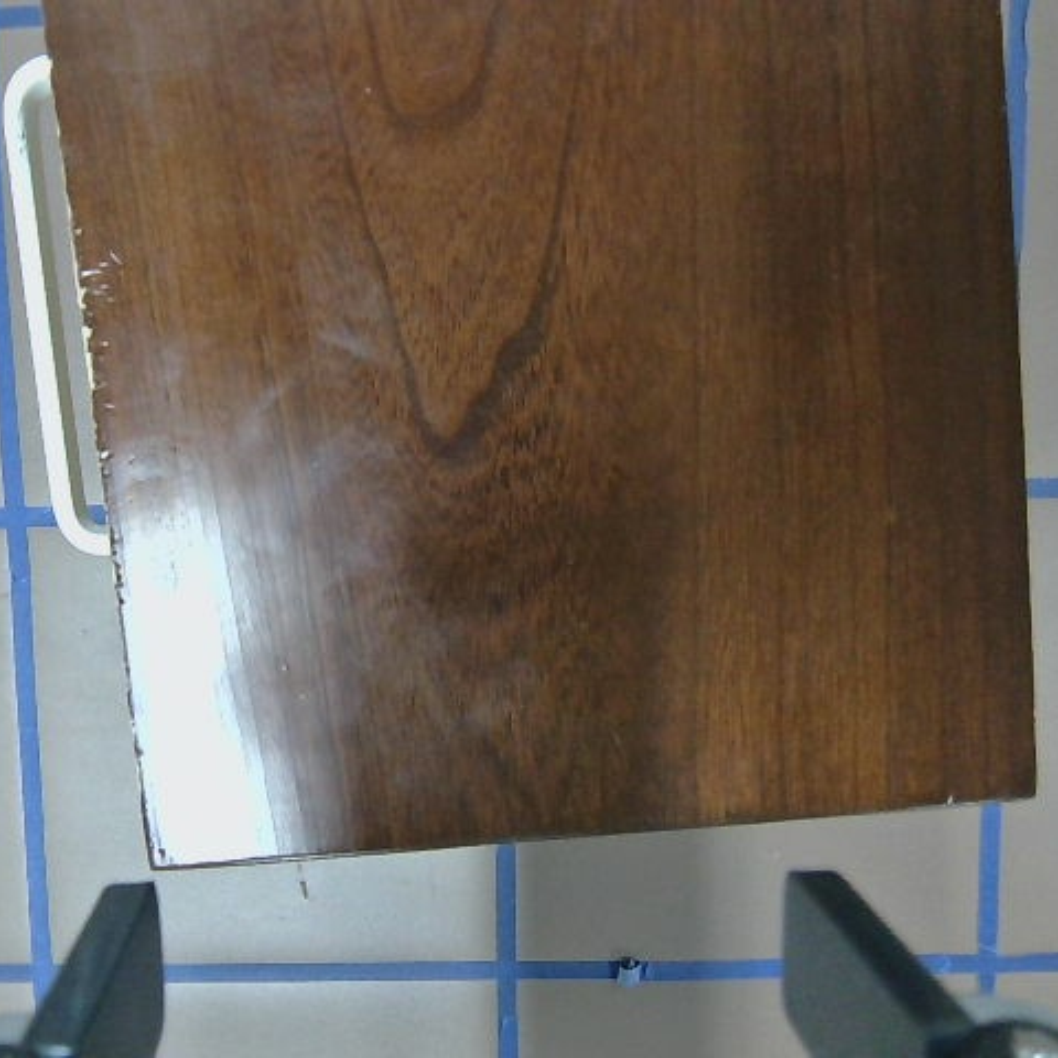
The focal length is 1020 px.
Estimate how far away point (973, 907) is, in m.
0.51
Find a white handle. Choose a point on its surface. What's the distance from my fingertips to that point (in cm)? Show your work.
Where the fingertips would meet: at (464, 899), depth ≈ 16.0 cm
White handle: at (29, 89), depth ≈ 33.9 cm
Forward = object depth - fingertip depth = 33.9 - 16.0 = 17.9 cm
Right of the fingertips ≈ -13.0 cm
Down from the fingertips ≈ -20.5 cm
Distance = sqrt(forward^2 + right^2 + down^2) = sqrt(17.9^2 + (-13.0)^2 + (-20.5)^2) = 30.2 cm
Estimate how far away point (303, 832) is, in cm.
30.1
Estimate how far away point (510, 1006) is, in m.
0.52
